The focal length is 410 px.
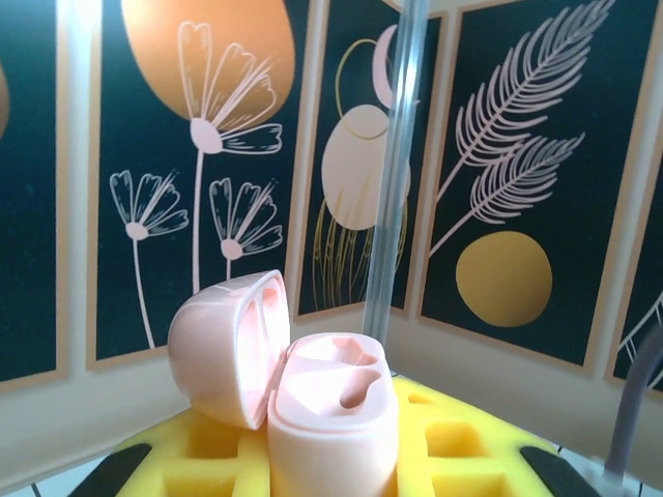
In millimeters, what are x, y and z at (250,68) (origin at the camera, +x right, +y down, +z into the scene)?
(-116, -267, 599)

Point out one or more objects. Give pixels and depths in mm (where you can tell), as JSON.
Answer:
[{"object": "pink case", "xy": [332, 415]}, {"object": "wall panels", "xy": [498, 186], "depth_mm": 756}]

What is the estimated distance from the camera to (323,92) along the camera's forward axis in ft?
2.352

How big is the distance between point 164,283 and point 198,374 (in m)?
0.539

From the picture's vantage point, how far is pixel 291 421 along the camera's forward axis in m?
0.060

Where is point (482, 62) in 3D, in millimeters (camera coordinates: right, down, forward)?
(286, -353, 762)

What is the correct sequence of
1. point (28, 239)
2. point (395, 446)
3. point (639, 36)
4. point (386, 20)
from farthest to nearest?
point (386, 20) > point (639, 36) > point (28, 239) > point (395, 446)

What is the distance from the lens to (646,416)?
61.8cm

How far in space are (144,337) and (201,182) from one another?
0.741ft

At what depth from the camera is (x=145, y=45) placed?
48.8 centimetres

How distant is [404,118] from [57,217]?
65.9cm

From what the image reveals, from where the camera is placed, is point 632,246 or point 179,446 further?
point 632,246

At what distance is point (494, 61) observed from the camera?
0.747 m

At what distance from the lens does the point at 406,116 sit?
85.7 cm

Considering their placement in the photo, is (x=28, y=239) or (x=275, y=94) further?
(x=275, y=94)

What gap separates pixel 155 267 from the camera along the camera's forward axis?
1.804 ft

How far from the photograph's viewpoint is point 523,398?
738 mm

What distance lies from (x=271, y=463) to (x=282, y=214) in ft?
2.119
